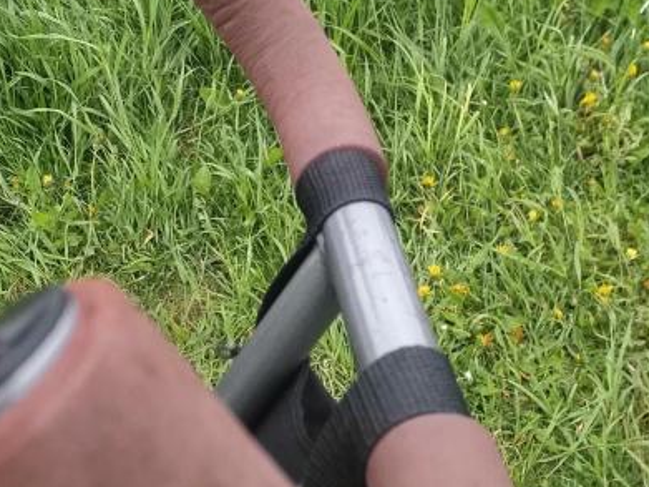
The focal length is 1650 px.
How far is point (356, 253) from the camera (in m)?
0.437
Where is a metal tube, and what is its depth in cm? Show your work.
Position in the image: (279, 339)
Endpoints: (233, 411), (326, 268)
Size in pixels = √((326 − 233)² + (411 − 268)²) = 171 px
Actual size ≈ 4.9 cm
Depth = focal length × actual size / size in pixels = 1650 × 4.9 / 171 = 47.3 cm
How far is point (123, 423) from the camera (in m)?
0.288
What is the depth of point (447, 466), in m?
0.362
